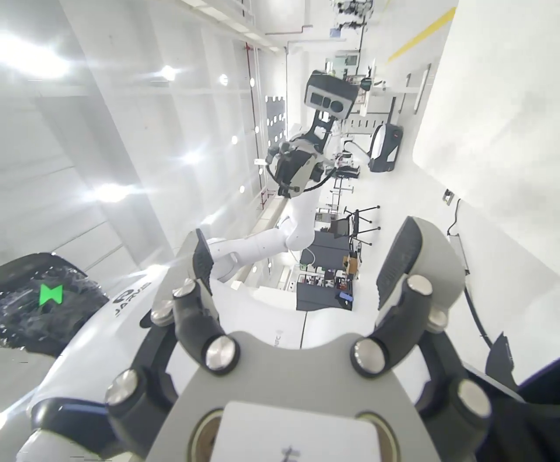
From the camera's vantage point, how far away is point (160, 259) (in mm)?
4452

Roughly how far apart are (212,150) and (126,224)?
111.80 inches

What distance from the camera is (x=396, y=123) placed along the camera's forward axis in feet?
9.86

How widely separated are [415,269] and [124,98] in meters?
4.80

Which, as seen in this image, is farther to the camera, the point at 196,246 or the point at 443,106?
the point at 443,106

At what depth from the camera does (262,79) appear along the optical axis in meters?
6.87

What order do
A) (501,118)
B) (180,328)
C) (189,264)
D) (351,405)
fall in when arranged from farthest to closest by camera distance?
(501,118) → (189,264) → (180,328) → (351,405)

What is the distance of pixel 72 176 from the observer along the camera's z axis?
2851mm

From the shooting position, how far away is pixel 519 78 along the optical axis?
11.14 inches

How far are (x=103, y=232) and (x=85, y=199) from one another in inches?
24.76

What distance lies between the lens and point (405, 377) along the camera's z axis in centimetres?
27.7

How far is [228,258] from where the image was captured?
1.909ft

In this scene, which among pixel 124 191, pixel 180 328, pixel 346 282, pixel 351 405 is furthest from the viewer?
pixel 346 282

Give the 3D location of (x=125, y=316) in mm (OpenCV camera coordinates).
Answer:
(-264, 154, 301)

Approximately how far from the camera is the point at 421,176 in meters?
2.04

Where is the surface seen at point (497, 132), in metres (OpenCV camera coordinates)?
(0.325, -0.136, 0.315)

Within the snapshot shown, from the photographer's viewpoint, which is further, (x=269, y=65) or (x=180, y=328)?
(x=269, y=65)

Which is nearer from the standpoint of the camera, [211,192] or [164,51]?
[164,51]

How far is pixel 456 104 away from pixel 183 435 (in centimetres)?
61.5

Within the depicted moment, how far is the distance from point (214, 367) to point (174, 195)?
5268 mm

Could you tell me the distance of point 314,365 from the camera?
0.06 meters

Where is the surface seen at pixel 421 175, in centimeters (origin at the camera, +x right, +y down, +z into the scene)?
(130.2, -42.2, 202.3)

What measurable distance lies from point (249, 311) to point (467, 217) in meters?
1.56
